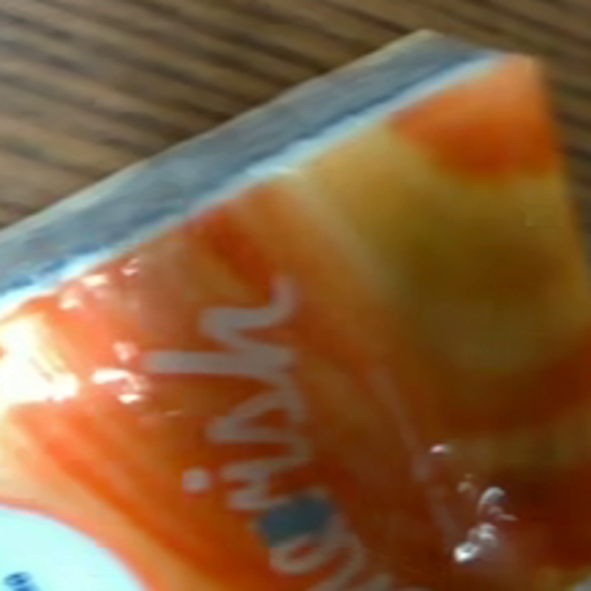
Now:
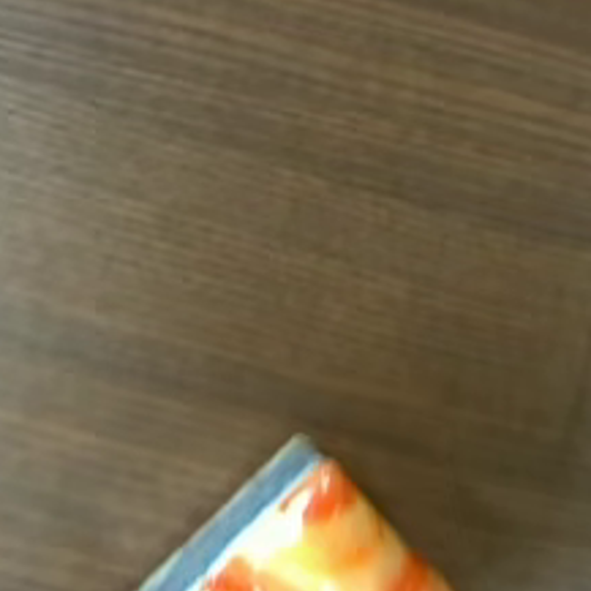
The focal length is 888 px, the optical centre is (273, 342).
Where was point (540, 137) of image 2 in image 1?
out of view
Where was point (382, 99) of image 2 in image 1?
out of view
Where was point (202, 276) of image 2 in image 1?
out of view
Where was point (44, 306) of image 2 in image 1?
out of view
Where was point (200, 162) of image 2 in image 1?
out of view
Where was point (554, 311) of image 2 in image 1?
out of view
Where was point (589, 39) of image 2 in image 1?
out of view
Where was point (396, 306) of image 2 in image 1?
out of view
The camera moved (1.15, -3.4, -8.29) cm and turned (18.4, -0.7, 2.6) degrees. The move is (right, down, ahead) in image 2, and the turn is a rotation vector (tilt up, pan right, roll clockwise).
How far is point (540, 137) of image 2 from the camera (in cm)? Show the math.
Same point in image 1: out of view, so can't triangulate
Depth ≈ 19.5 cm
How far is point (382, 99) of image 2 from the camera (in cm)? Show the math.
Same point in image 1: out of view, so can't triangulate
Depth ≈ 18.9 cm
